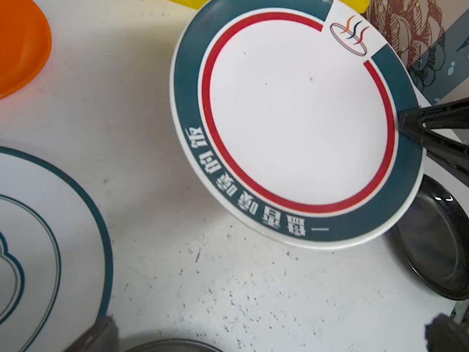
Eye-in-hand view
Q1. For a narrow frame that holds only half the photo, left or right, which half should go in so the part of the black plate near (433, 234) is excluded?
[a] left
[b] right
A1. a

Q2. If the camera turned toward the black plate near (433, 234) and badly overshot, from which edge of the view would the black plate near (433, 234) leave, left or right?
[a] right
[b] left
A2. b

